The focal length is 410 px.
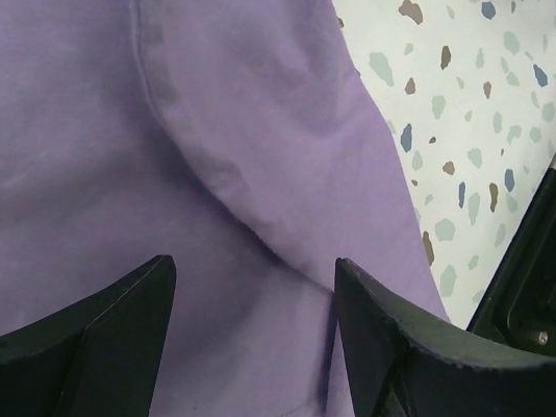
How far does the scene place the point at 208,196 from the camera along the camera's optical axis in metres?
0.165

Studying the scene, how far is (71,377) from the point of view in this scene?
7.3 cm

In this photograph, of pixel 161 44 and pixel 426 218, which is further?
pixel 426 218

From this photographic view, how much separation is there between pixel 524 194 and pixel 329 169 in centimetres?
18.0

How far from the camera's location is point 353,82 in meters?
0.194

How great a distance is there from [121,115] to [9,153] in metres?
0.038

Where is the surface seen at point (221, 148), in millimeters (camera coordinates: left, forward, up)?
(22, 160, 24)

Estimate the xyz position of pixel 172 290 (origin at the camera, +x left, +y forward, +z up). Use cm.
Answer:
(3.8, 14.7, -2.9)

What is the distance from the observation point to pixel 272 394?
0.183 meters

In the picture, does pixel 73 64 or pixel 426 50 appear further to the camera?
pixel 426 50

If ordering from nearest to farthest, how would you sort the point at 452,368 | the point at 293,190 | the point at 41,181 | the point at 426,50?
the point at 452,368
the point at 41,181
the point at 293,190
the point at 426,50

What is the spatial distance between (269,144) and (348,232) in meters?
0.060

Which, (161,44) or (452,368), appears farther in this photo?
(161,44)

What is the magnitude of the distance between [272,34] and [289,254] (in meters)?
0.094

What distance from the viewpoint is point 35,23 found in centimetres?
13.4

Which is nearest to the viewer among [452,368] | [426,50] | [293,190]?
[452,368]

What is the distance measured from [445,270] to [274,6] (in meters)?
0.176

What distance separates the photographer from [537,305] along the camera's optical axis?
0.277 m

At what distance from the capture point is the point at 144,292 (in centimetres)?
11.3

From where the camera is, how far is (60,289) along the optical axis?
0.453ft

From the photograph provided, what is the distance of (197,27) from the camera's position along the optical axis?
0.153 meters

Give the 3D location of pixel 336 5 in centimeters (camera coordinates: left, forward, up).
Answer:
(-2.9, 20.0, 10.1)

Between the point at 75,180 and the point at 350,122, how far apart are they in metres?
0.123
